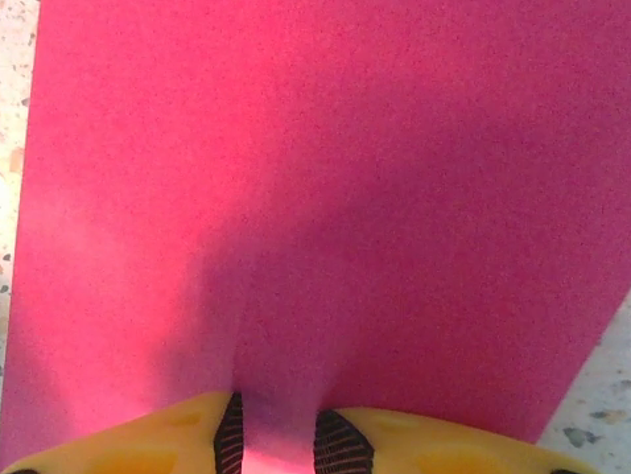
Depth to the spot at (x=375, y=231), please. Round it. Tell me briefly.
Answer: Relative to the camera, the spot at (x=375, y=231) sits at a depth of 3 inches.
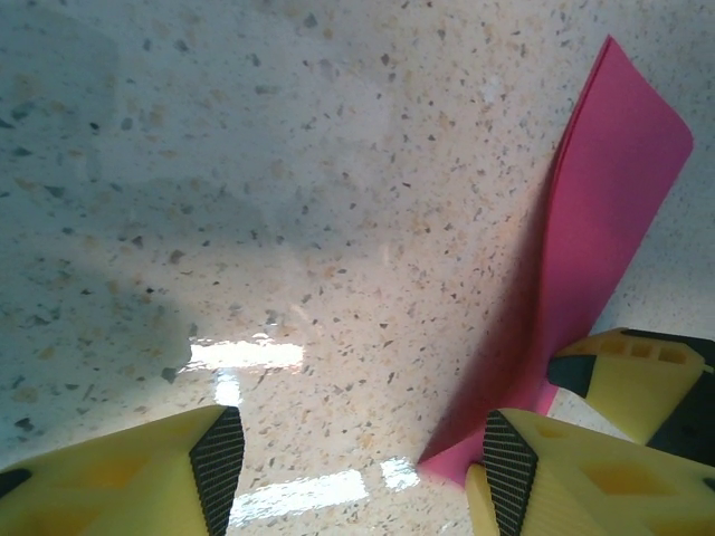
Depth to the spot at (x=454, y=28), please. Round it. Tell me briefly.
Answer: Relative to the camera, the spot at (x=454, y=28) sits at a depth of 5 inches.
